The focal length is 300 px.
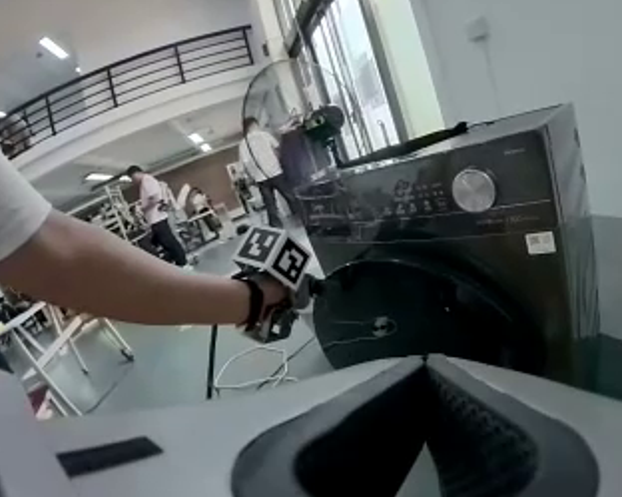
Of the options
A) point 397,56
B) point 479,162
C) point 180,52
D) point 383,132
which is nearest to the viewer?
point 479,162

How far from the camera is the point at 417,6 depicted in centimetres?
113.4

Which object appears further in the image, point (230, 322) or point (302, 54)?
point (302, 54)

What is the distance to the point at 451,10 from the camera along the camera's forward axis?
3.192ft

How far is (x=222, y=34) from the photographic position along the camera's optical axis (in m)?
4.586

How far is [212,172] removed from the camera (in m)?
6.159

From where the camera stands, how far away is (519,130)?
0.975 feet

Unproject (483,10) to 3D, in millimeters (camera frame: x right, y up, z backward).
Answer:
(603, 943, -826)

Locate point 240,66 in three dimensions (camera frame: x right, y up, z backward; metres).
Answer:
(-1.383, 2.986, -4.836)

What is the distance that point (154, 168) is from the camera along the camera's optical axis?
18.915ft

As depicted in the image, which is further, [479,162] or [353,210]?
[353,210]

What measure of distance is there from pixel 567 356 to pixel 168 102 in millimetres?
5722

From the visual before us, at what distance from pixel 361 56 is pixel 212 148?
14.274ft

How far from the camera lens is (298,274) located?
0.460 meters

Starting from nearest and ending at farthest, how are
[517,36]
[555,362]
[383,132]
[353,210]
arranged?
[555,362] < [353,210] < [517,36] < [383,132]

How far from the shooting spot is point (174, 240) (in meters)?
4.361

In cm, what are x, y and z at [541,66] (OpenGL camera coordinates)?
(75.7, 64.1, -71.5)

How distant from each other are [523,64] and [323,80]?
2957mm

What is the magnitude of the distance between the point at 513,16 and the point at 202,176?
611.2 cm

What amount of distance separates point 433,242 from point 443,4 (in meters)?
1.253

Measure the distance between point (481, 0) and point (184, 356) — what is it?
277.0 centimetres

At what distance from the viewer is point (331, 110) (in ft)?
4.610

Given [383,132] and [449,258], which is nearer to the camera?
[449,258]
